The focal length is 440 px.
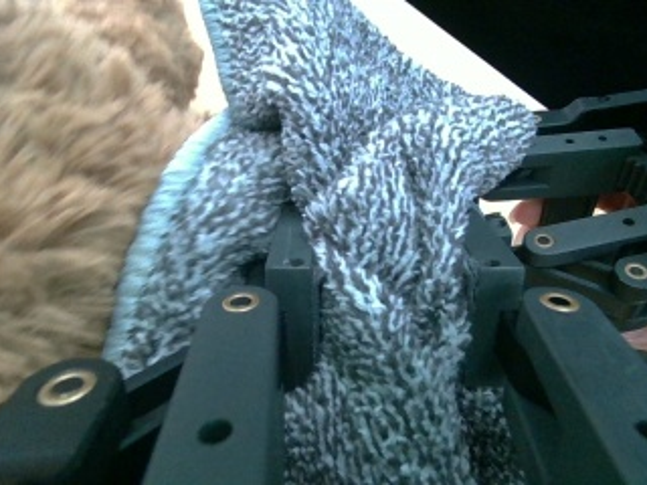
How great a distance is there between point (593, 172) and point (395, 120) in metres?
0.100

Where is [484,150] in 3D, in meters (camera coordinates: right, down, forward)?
(0.033, -0.019, 0.088)

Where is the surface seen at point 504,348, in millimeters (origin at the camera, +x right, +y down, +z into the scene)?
(31, 18, 74)

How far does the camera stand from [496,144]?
3.56 inches

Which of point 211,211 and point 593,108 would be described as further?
point 593,108

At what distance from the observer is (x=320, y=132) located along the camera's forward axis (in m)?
0.090

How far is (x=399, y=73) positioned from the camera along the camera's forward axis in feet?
0.336

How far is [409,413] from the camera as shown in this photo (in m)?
0.072

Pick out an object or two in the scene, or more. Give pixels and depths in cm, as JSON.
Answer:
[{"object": "grey cloth", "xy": [364, 172], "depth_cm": 8.2}]

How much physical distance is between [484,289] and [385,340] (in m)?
0.019

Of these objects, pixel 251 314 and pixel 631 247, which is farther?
pixel 631 247

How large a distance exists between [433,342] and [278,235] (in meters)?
0.034

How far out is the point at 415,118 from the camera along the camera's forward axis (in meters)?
0.086

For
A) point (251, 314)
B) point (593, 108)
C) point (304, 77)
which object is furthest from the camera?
point (593, 108)

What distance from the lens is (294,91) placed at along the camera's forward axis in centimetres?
9.2

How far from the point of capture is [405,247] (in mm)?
79

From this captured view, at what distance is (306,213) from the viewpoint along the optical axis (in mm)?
87
